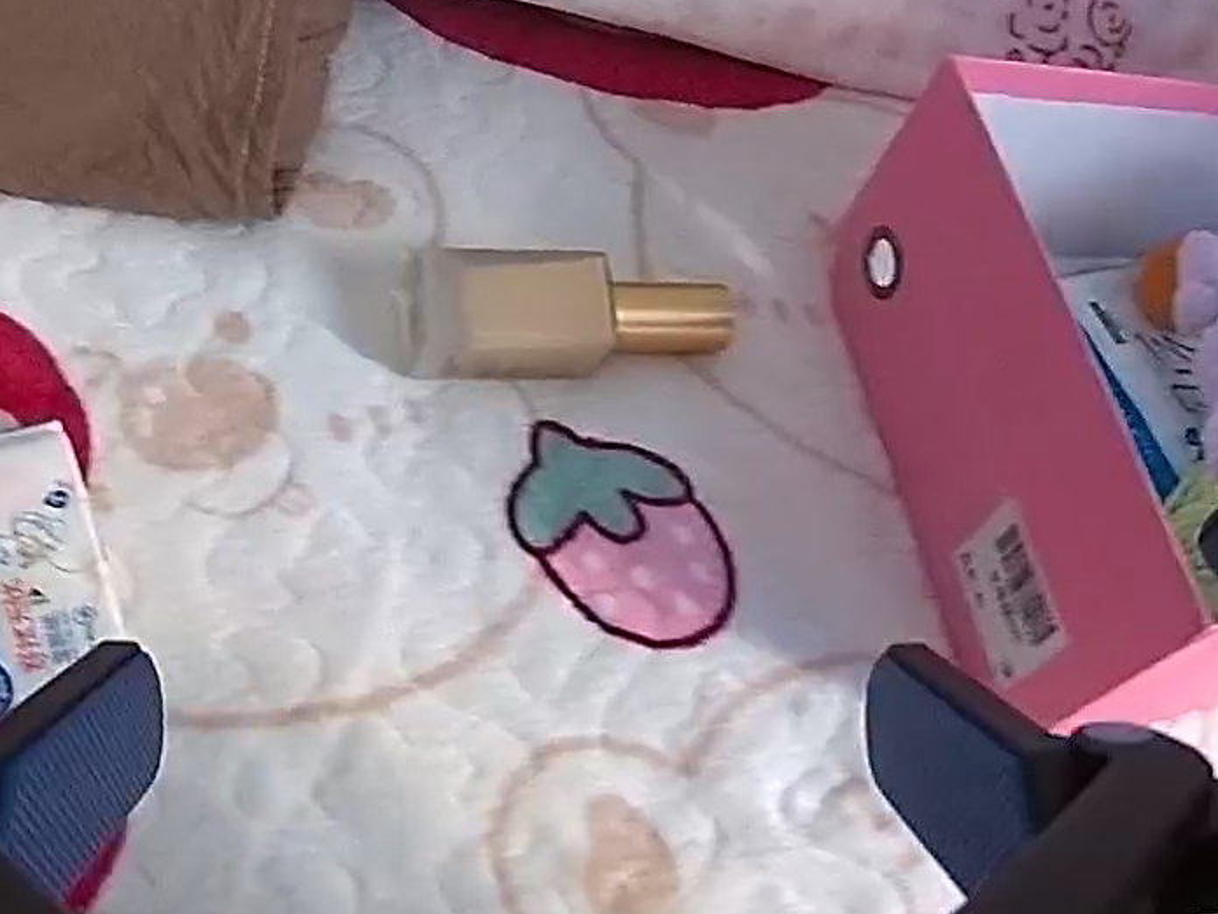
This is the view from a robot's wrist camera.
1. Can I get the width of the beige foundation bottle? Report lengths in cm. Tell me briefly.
roughly 3.9 cm
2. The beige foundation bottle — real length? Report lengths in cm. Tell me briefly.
About 11.1 cm, I think.
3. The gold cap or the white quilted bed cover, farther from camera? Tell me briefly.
The gold cap is further away.
